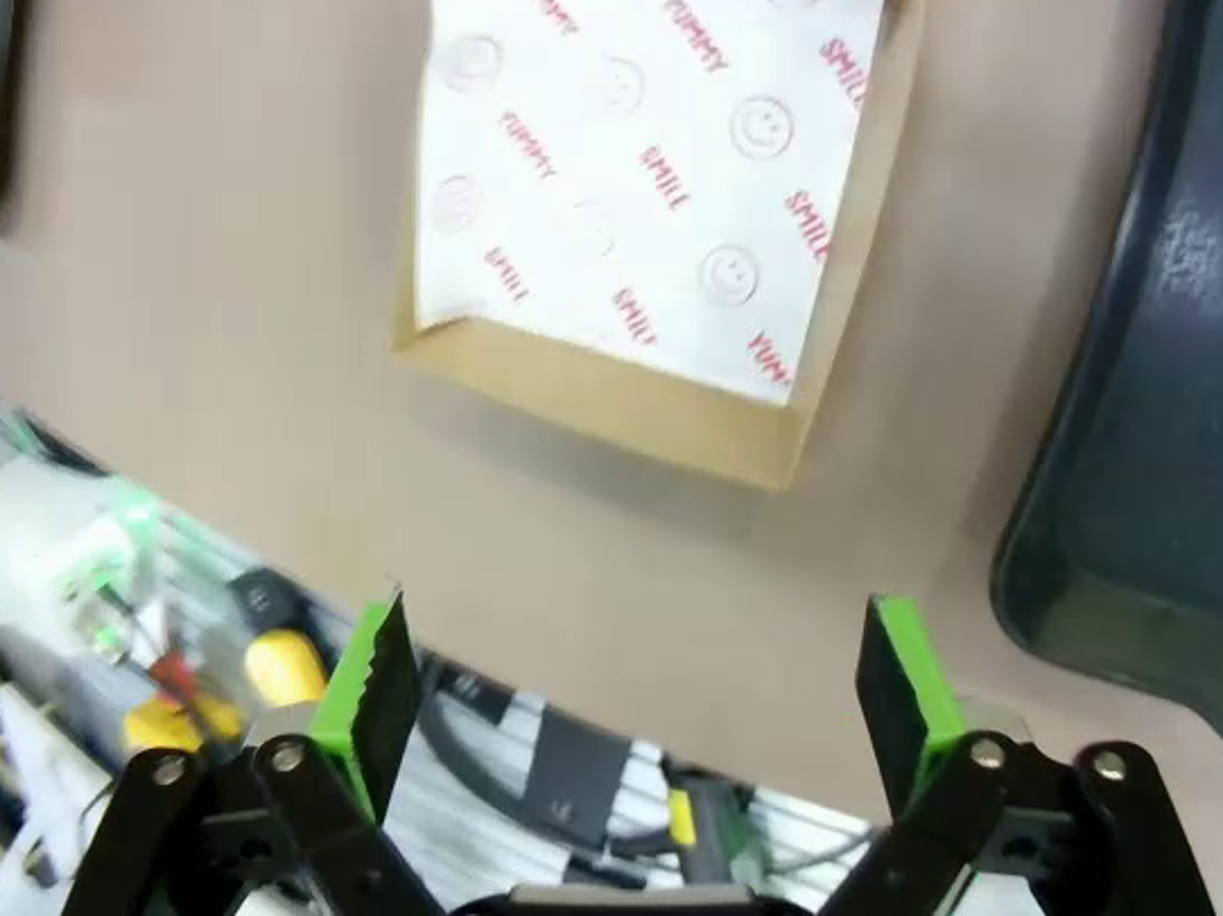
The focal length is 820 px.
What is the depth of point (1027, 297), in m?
0.21
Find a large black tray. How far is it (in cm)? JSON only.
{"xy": [1174, 537], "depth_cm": 20.7}
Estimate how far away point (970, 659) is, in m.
0.25
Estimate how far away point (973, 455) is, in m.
0.23
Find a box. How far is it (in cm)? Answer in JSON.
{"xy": [688, 424], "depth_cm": 23.8}
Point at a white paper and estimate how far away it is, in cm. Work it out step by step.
Position in the image: (647, 84)
Edge pixels: (424, 98), (842, 188)
Size in the image = √((842 − 424)² + (188 − 98)²) = 428 px
Physical size ≈ 12.3 cm
Depth = focal length × physical size / size in the image = 820 × 12.3 / 428 = 23.6 cm
